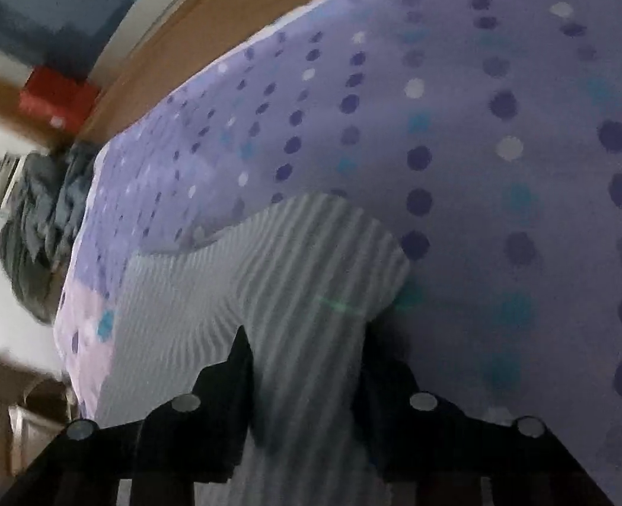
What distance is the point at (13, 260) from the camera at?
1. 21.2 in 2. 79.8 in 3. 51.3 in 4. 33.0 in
4.
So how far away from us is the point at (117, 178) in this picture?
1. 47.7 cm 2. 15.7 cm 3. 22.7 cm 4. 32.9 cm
1.
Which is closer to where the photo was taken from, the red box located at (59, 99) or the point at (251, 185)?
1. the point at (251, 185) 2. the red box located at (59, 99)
1.
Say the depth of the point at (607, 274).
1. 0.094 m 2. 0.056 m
1.
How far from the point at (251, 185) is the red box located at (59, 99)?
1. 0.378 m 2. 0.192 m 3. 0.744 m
3.
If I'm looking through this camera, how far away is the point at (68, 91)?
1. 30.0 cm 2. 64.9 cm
2.
